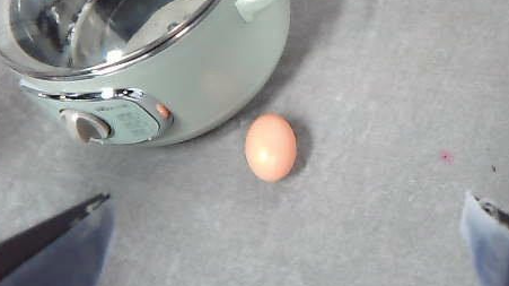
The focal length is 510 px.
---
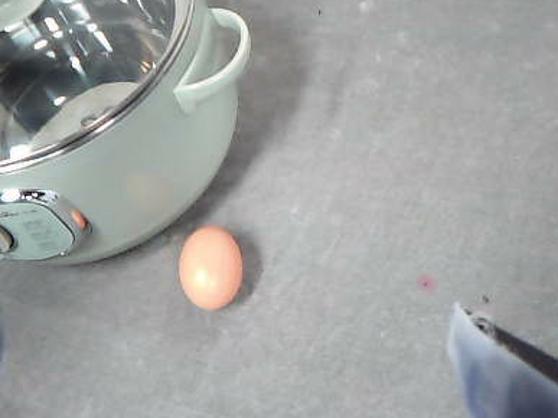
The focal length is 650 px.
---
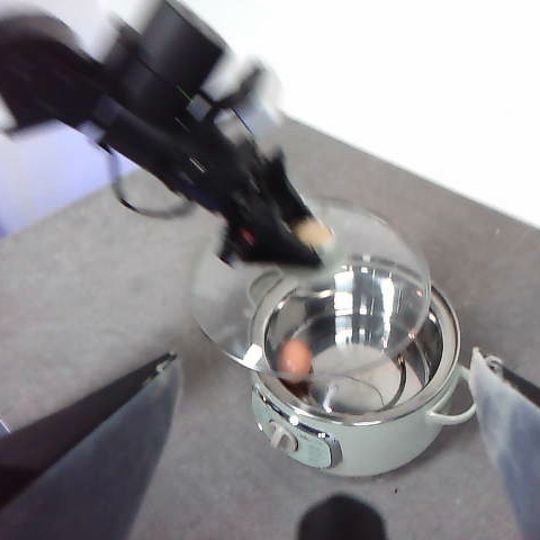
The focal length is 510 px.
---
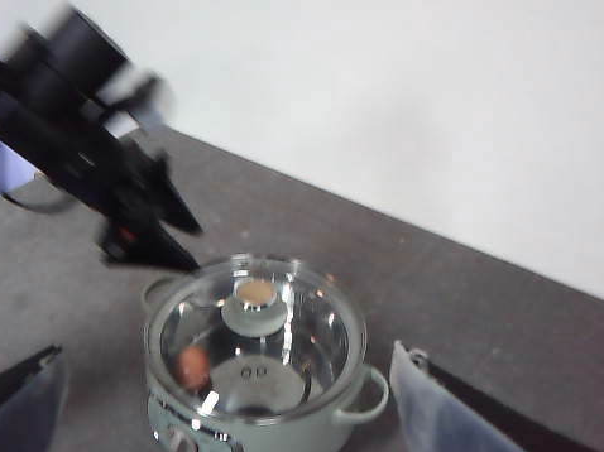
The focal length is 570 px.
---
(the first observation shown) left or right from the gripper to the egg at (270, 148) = left
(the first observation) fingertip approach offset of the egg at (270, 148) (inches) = 10
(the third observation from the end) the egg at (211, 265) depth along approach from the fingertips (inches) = 10
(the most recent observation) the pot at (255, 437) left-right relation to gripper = right
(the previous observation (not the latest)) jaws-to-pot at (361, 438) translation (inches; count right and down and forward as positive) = [+1, +10, +12]
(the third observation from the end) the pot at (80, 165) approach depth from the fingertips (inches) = 10
